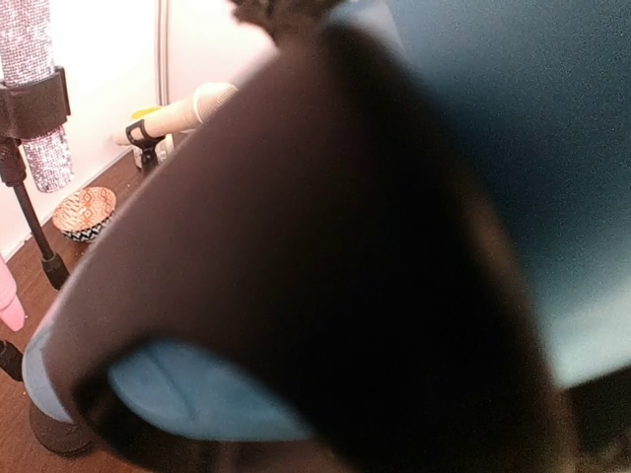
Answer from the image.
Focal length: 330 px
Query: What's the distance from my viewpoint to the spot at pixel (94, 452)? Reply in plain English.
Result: Somewhere near 253 mm.
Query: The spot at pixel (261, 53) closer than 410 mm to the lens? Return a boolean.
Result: false
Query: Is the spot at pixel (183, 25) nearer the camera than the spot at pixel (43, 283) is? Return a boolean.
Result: false
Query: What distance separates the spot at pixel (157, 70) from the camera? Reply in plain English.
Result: It's about 724 mm away.
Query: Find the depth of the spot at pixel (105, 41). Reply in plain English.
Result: Its depth is about 510 mm.
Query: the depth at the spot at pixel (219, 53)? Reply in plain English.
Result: Estimated at 704 mm.
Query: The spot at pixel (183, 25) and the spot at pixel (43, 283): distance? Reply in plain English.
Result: I get 677 mm.
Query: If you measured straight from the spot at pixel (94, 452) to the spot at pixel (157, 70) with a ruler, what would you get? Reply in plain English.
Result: The distance is about 861 mm.
